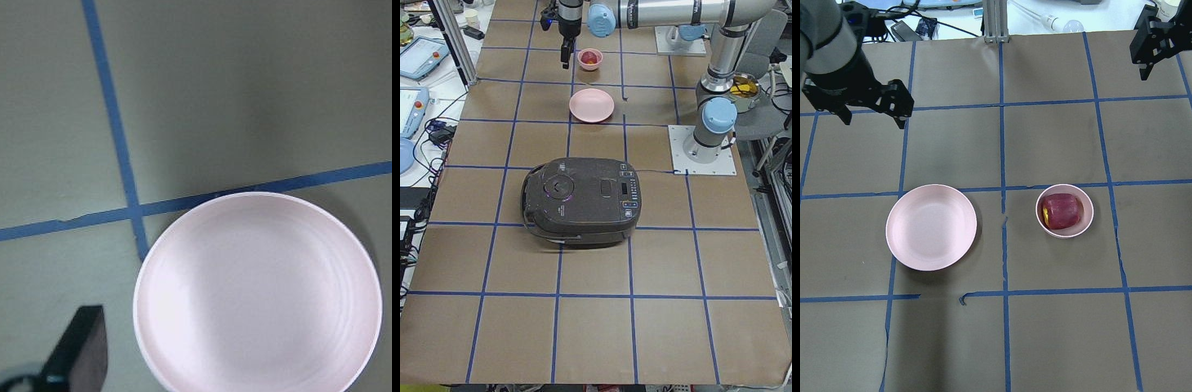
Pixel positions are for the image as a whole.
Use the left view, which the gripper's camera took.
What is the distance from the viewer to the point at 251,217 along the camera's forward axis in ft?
1.285

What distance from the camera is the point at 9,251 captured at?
0.411 m

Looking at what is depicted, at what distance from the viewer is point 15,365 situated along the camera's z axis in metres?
0.428

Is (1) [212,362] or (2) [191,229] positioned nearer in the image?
(2) [191,229]

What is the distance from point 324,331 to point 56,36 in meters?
0.321

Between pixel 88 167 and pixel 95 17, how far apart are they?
0.116 meters

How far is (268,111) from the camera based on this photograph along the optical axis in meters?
0.389

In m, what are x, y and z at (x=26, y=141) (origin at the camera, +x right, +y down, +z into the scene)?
(-0.134, -0.043, 0.397)

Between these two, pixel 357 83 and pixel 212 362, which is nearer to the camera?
pixel 357 83

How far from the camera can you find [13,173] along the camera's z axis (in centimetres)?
40.1

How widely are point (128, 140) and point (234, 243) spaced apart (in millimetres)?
119

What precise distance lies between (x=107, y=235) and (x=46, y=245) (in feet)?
0.165

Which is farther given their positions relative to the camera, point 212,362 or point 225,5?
point 212,362

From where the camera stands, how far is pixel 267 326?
1.354 ft

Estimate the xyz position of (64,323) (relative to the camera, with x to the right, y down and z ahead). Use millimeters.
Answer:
(-111, 108, 421)

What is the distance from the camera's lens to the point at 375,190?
0.397 m

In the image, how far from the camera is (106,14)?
38.0 centimetres
